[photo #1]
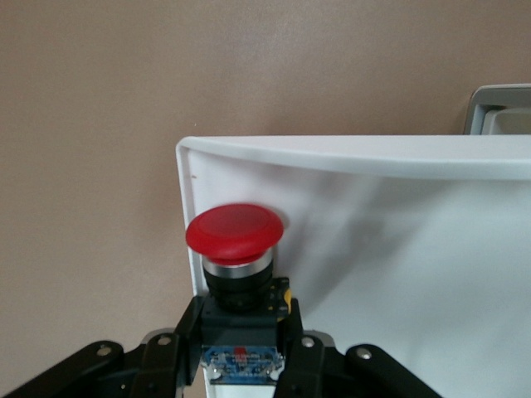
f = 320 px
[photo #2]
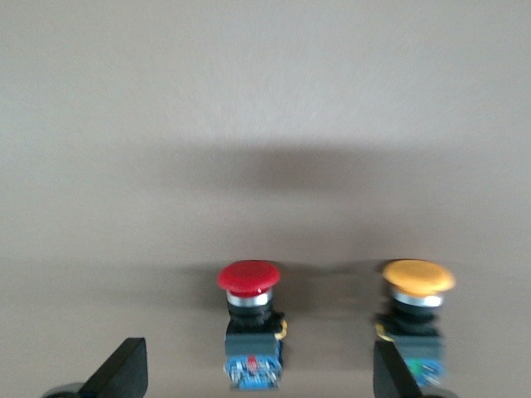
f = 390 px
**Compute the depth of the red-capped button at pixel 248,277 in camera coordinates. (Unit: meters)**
0.244 meters

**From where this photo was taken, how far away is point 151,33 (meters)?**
0.247 meters

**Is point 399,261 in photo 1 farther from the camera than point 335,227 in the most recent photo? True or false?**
false

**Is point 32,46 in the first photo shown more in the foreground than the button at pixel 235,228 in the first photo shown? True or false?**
false

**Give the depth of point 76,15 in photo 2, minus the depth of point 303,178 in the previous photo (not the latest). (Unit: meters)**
0.099 meters

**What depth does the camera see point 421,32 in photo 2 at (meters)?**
0.231 meters

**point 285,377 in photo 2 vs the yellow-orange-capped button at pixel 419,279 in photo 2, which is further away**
point 285,377 in photo 2

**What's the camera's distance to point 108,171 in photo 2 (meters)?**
0.264 meters

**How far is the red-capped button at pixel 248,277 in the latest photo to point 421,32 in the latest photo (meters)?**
0.185 meters

